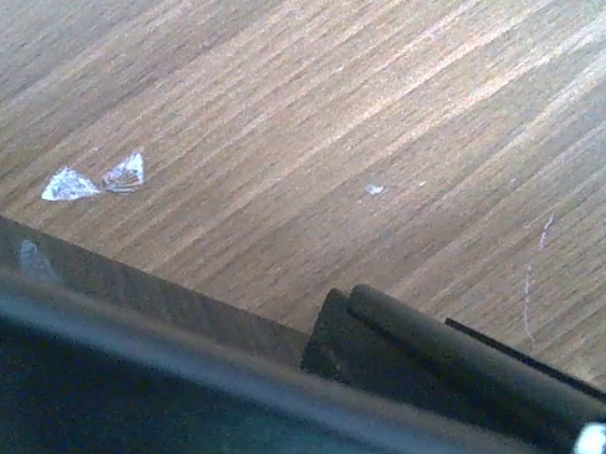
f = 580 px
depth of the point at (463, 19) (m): 0.108
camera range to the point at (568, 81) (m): 0.113
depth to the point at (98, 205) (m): 0.098
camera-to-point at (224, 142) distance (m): 0.102
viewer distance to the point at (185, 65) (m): 0.099
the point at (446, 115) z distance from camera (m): 0.109
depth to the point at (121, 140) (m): 0.098
